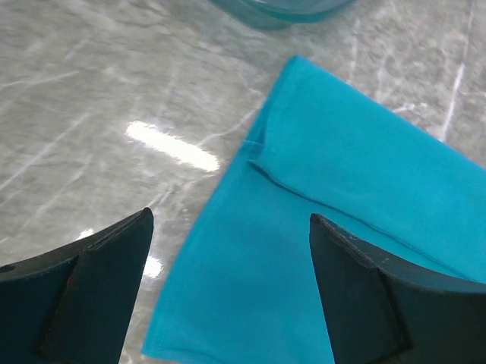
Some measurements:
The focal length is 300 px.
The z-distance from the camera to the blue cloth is 285 mm.
